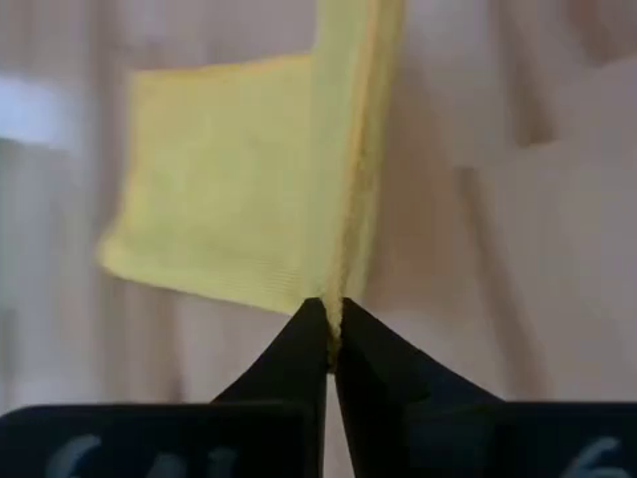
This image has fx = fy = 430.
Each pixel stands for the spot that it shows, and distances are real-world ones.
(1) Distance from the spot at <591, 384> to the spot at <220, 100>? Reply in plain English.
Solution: Around 23.8 cm.
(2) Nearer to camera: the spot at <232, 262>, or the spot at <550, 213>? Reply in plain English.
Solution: The spot at <550, 213>.
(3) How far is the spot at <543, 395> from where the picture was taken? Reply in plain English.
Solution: Around 17.6 cm.
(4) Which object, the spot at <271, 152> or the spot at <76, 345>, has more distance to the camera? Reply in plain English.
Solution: Looks like the spot at <76, 345>.
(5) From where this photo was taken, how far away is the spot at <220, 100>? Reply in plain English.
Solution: It's 26.5 cm away.
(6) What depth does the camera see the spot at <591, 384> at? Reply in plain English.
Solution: Approximately 17.1 cm.
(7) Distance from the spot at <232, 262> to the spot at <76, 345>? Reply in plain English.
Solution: Approximately 14.3 cm.
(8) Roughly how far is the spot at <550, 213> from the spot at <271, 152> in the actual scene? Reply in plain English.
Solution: I'd say 14.2 cm.
